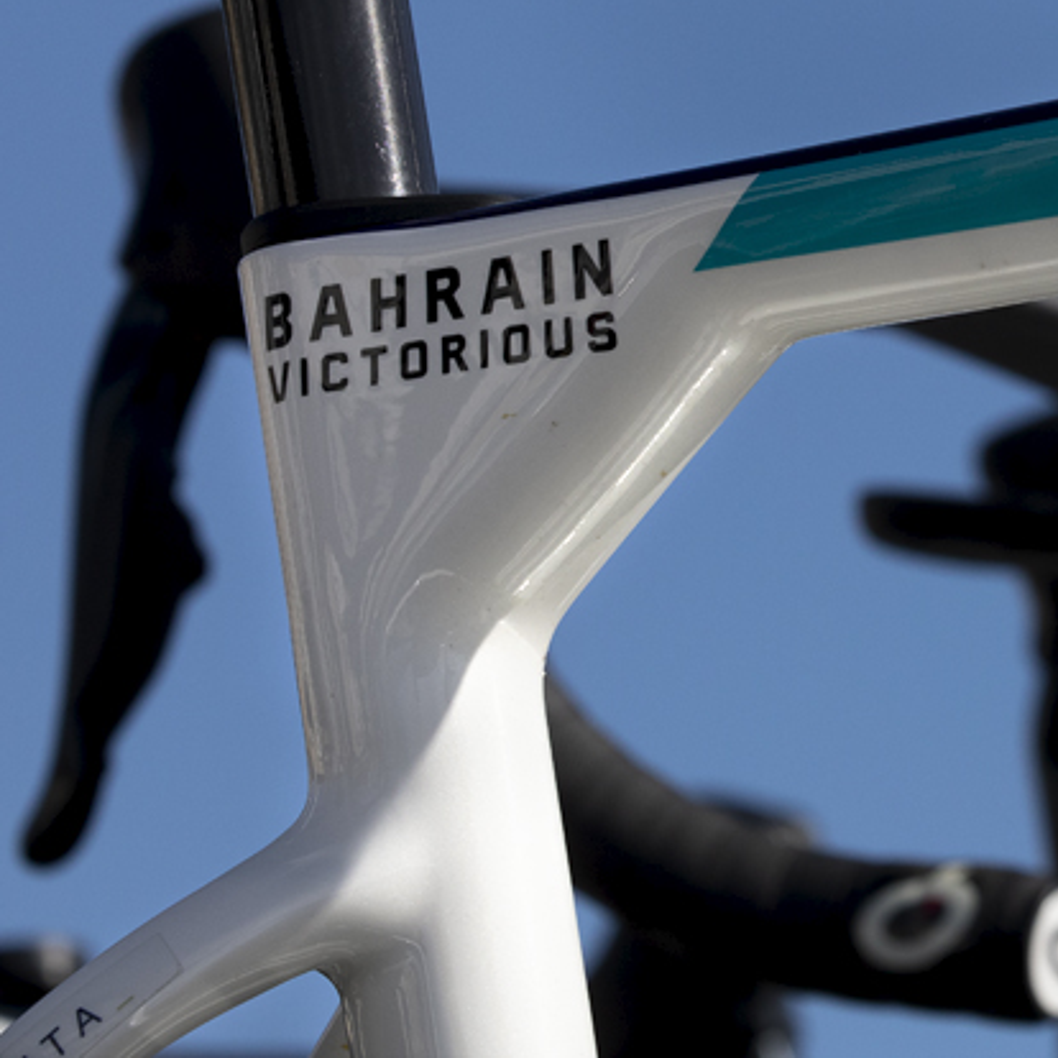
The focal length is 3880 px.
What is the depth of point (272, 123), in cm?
52.3
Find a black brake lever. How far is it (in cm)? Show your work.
Location: (146, 410)
Endpoints: (54, 862), (208, 11)
Apparent size = √((208 − 54)² + (862 − 11)²) = 865 px
Actual size ≈ 16.0 cm
Depth = focal length × actual size ÷ apparent size = 3880 × 16.0 ÷ 865 = 71.8 cm
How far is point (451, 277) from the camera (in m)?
0.494
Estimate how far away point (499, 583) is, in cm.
49.1
